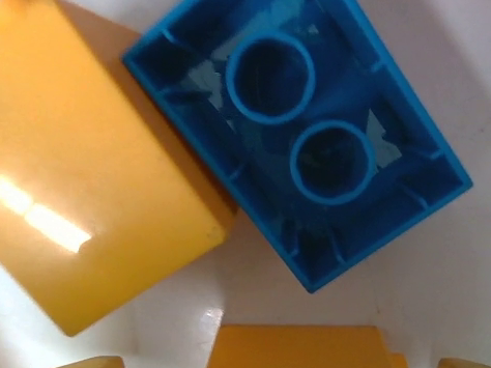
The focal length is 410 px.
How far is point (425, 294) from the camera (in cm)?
9.5
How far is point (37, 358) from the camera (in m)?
0.104
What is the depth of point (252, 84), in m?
0.069
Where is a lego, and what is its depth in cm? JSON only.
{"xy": [276, 77], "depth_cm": 6.9}
